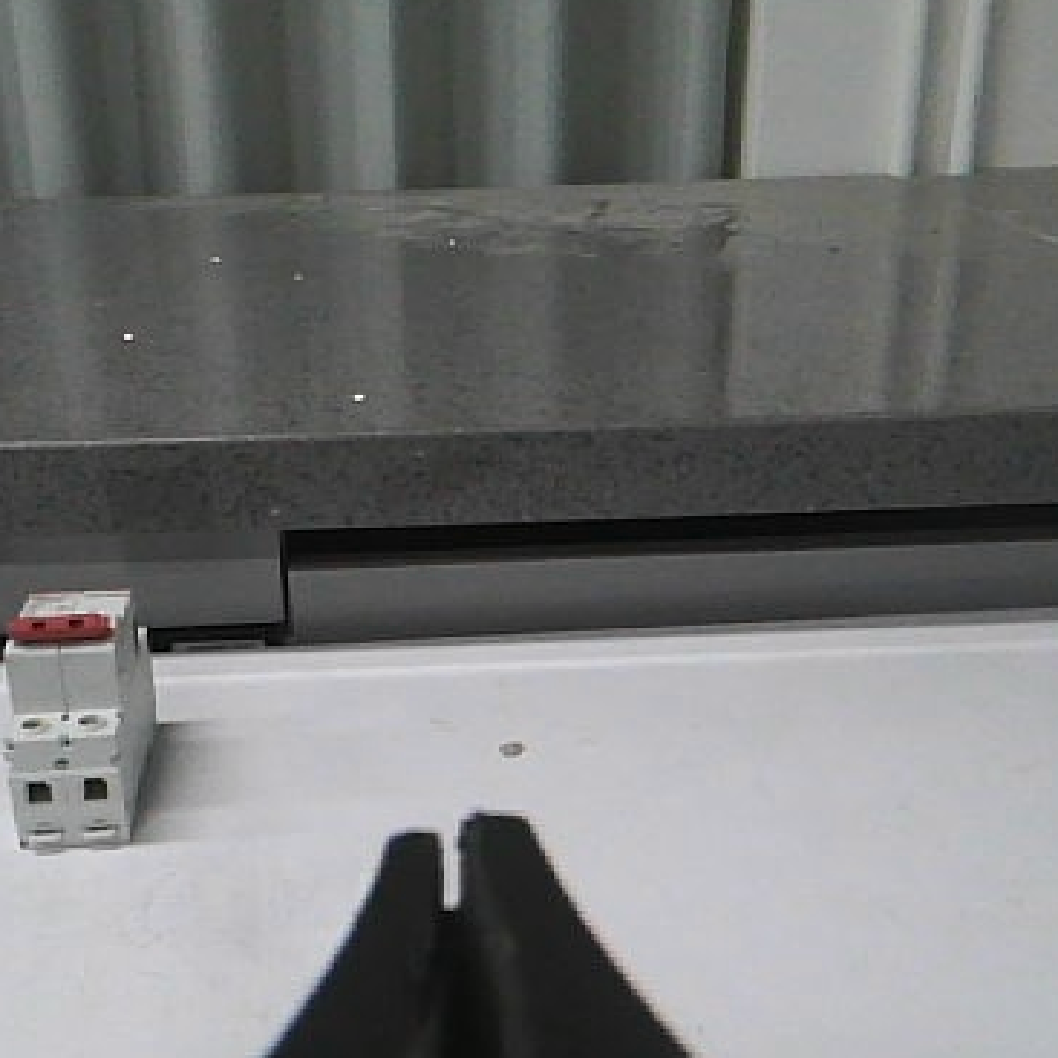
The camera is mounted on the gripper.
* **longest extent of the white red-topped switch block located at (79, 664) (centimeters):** 8.2
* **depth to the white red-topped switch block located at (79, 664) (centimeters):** 45.2
